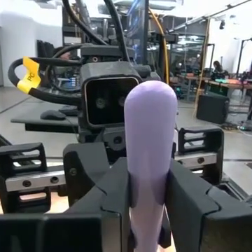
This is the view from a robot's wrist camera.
Find the distance between the lilac handle located at (150,157) and the camera.
A: 31 centimeters B: 4 centimeters C: 8 centimeters D: 16 centimeters
C
Compare the spot at pixel (219,134) with the spot at pixel (220,94): which one is closer to the camera?
A: the spot at pixel (220,94) B: the spot at pixel (219,134)
B
Out of the spot at pixel (203,188) and the spot at pixel (223,29), which one is the farther away?
A: the spot at pixel (223,29) B: the spot at pixel (203,188)
A
which is nearer, the spot at pixel (245,48) or the spot at pixel (152,139)
A: the spot at pixel (245,48) B: the spot at pixel (152,139)
B
Give an estimate of the distance between the spot at pixel (220,94) and the lilac handle located at (150,157).
A: 885 centimeters B: 562 centimeters C: 226 centimeters D: 357 centimeters
B
